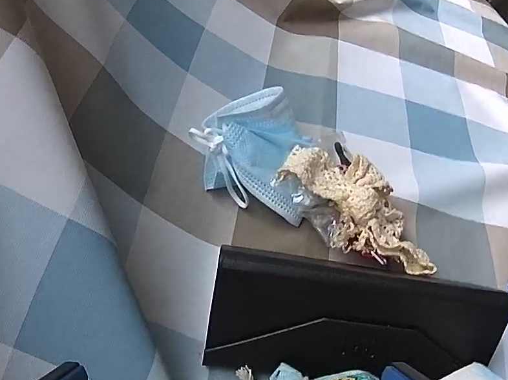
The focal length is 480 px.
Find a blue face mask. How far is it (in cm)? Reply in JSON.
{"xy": [252, 133], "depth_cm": 28.3}
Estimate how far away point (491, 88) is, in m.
0.417
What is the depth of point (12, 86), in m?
0.186
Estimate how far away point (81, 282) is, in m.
0.201
